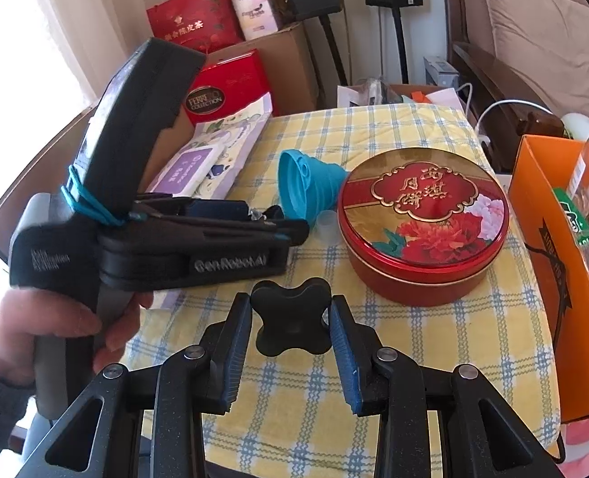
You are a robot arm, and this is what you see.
Distance from the spot at pixel [275, 437] to the spot at pixel [310, 399]? Use cm. A rough figure will do.
Answer:
Approximately 3 cm.
Straight-line distance, the spot at pixel [251, 17] to the spot at pixel [170, 319]? Use cm. A rough figure will do.
Answer:
Close to 73 cm.
At what distance from the camera does the spot at pixel [170, 319] appear? Use cm. A rough figure will do.
Answer:
Roughly 19 cm from the viewpoint.
